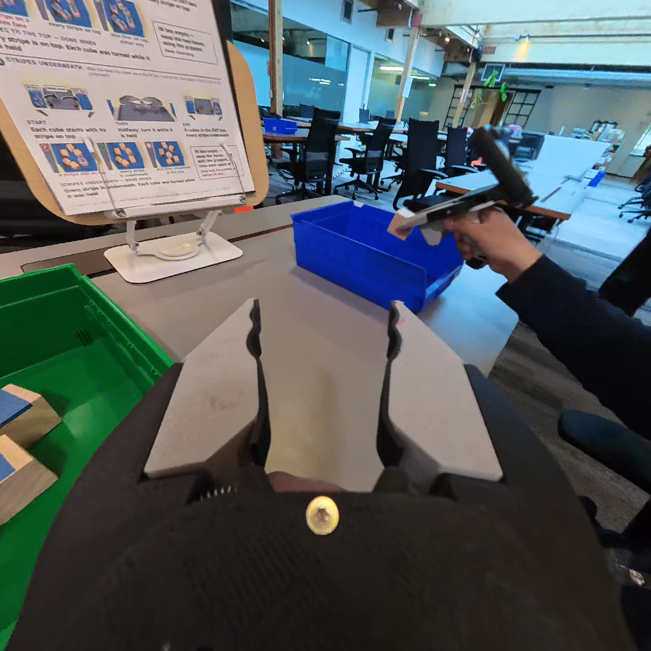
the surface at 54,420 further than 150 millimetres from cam yes
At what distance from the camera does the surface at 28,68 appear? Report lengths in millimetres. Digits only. 303
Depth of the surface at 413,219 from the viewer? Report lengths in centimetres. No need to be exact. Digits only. 47
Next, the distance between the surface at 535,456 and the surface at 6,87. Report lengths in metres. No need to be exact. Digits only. 0.54
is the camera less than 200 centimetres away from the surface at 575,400 yes
